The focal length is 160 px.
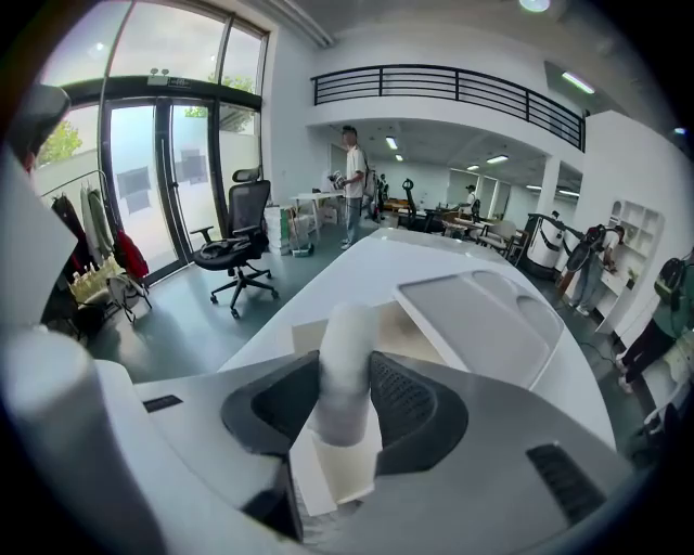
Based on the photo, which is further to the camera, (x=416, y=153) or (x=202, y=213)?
(x=416, y=153)

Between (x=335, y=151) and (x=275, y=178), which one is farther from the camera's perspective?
(x=335, y=151)

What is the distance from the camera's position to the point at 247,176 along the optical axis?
122.4cm

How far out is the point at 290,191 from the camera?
3097mm

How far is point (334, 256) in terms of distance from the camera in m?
2.246

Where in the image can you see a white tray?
[483,309]

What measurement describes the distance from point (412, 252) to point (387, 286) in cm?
26.6

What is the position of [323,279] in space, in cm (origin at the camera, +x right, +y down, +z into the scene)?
(-6.2, 1.0, 41.5)

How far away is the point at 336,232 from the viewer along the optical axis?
3267 mm

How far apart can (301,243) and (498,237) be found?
120.73 inches

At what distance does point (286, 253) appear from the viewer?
225.0 centimetres

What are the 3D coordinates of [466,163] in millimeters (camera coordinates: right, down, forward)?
(4138, -3903, 4308)

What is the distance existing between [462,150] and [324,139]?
3.784 metres

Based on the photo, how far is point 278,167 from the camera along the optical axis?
8.627 feet

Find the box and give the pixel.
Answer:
(418, 331)

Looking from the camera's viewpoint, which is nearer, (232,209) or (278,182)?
(232,209)

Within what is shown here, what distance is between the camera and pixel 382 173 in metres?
5.986

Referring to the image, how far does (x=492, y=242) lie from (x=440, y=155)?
14.753 feet

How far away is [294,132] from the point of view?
264.9cm
